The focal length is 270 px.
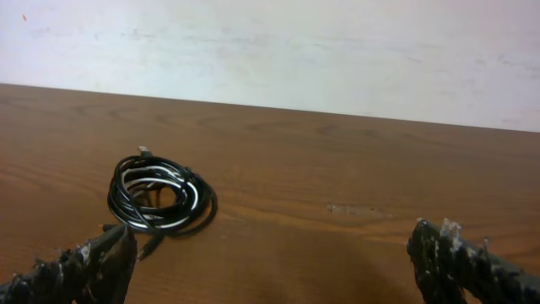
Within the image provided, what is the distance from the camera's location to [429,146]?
1.651ft

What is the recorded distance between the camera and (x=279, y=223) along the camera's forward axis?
1.089 ft

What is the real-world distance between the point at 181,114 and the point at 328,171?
1.163ft

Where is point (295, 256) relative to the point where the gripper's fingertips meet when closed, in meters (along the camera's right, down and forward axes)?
(0.030, 0.077, 0.196)

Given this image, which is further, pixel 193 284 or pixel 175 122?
pixel 175 122

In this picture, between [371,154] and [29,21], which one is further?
[29,21]

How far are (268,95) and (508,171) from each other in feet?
1.51

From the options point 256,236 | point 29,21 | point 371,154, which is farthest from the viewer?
point 29,21

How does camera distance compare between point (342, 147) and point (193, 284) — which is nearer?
point (193, 284)

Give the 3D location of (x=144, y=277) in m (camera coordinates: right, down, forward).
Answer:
(-0.120, 0.123, 0.265)

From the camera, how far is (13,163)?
42.9cm

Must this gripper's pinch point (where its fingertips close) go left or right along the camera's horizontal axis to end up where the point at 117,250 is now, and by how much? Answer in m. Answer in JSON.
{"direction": "left", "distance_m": 0.048}

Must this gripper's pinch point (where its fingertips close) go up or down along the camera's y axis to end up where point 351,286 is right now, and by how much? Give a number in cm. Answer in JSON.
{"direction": "down", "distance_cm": 9.6}

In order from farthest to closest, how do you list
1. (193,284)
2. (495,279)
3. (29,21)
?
(29,21) → (193,284) → (495,279)

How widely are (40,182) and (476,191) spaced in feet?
2.06

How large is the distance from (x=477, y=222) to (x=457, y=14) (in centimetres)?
37.7

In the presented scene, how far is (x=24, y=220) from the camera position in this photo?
1.064 feet

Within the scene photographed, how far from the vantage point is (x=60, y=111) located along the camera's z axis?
60.7cm

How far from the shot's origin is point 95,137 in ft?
1.67

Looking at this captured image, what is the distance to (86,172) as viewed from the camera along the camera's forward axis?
411 millimetres

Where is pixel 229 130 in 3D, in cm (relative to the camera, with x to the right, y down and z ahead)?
(-7.6, -4.0, 54.1)

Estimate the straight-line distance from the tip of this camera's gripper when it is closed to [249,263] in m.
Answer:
0.20

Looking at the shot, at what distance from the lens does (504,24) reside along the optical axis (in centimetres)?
48.6

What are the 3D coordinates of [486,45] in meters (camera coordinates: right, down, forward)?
(0.408, -0.197, 0.506)

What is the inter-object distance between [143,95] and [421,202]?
65.1 centimetres

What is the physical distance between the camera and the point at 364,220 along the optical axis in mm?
338
